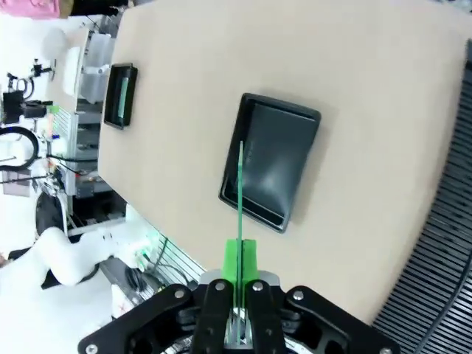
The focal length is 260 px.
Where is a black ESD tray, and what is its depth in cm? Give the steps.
Pixel: (276, 130)
Endpoints: (247, 215), (283, 101)
Span in the image = √((283 − 247)² + (215 − 101)²) = 120 px
Real span ≈ 19.2 cm
Distance from the camera = focal length × real span ÷ span in the image = 260 × 19.2 ÷ 120 = 41.6 cm
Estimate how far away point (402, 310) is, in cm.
28.3
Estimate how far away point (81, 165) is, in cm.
174.4
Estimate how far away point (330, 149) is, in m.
0.36
